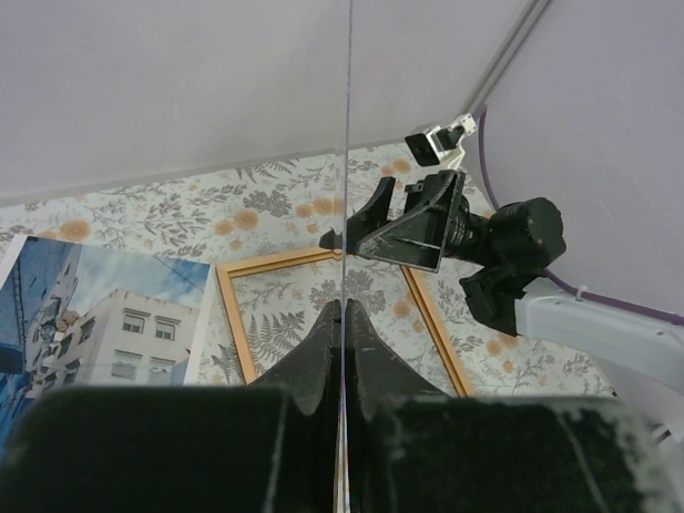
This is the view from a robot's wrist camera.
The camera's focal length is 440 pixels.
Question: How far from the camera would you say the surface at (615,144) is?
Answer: about 72.1 centimeters

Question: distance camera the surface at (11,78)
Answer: about 52.8 centimeters

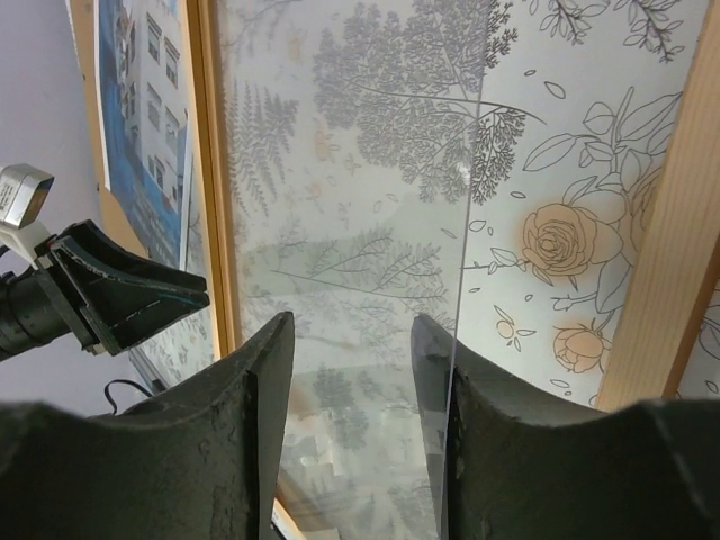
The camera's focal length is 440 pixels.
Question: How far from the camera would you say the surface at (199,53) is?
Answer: about 31.4 centimeters

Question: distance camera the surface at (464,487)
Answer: about 8.2 centimeters

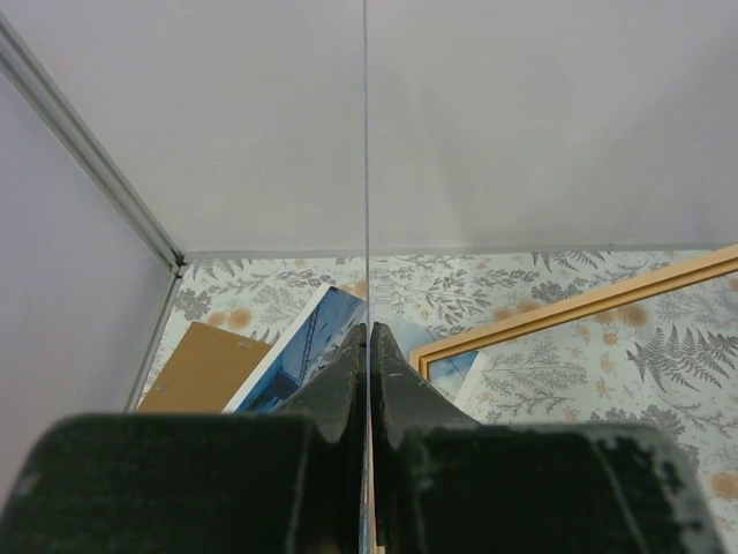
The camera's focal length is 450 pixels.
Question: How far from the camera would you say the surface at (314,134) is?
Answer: about 61.7 centimeters

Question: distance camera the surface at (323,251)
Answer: about 81.3 centimeters

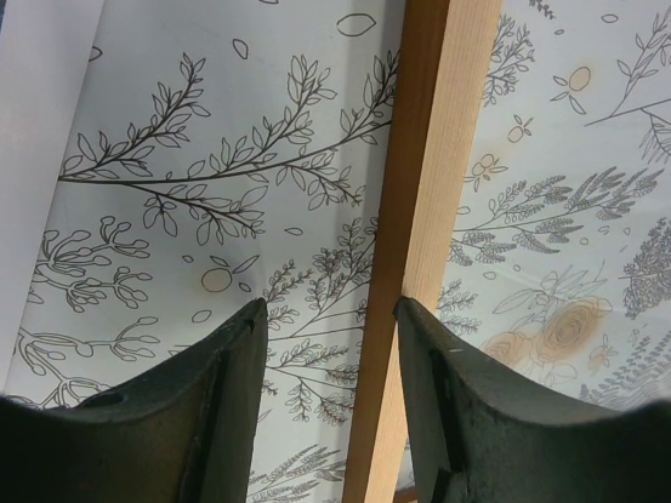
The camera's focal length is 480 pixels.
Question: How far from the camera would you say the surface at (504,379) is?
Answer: about 8.5 centimeters

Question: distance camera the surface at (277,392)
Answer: about 17.9 centimeters

